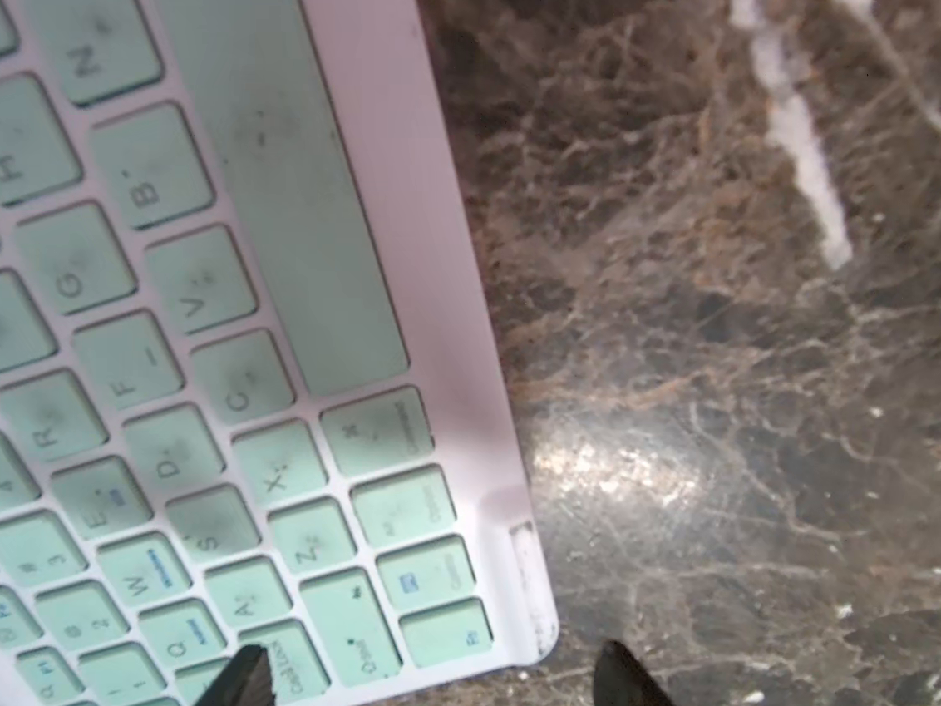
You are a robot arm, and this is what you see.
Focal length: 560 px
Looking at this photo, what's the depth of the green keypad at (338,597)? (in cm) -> Its depth is about 12.1 cm.
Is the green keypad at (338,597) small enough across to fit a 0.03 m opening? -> yes
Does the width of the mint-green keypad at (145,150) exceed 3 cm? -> no
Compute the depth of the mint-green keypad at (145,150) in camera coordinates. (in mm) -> It's about 85 mm away.
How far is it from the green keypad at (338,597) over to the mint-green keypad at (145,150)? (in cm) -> My estimate is 8.9 cm.
